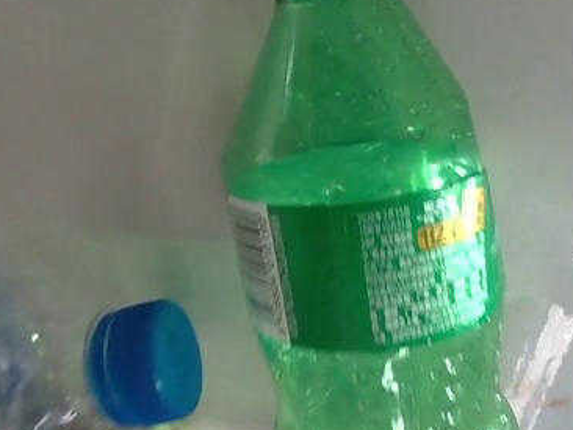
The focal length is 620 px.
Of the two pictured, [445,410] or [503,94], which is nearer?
[445,410]

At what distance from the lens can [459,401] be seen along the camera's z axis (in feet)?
0.419

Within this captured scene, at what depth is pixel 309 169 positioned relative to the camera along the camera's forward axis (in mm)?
117

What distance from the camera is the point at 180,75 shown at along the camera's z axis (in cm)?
16.9

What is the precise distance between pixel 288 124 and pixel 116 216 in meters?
0.084

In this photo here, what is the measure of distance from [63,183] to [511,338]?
0.460ft

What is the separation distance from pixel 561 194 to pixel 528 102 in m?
0.027

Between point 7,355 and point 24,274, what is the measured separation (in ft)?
0.119

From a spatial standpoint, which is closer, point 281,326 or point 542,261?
point 281,326

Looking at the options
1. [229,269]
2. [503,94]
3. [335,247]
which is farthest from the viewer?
[229,269]

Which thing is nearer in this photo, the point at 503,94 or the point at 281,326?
the point at 281,326

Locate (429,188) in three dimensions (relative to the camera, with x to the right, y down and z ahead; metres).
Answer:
(0.026, -0.005, 0.114)

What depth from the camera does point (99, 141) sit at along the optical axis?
178mm

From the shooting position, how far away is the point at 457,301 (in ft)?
0.392

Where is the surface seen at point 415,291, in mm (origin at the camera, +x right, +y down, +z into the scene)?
(24, 14, 117)

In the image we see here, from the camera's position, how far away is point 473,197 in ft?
0.389

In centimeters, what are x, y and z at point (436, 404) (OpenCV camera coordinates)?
(3.0, 3.8, 12.6)

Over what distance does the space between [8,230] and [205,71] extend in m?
0.082

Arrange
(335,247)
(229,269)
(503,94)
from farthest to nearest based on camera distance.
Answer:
(229,269)
(503,94)
(335,247)

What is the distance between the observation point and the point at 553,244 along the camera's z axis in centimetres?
17.2

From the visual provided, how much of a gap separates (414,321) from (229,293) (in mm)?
81

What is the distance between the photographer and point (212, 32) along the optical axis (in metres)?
0.165

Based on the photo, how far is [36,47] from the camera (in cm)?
17.2
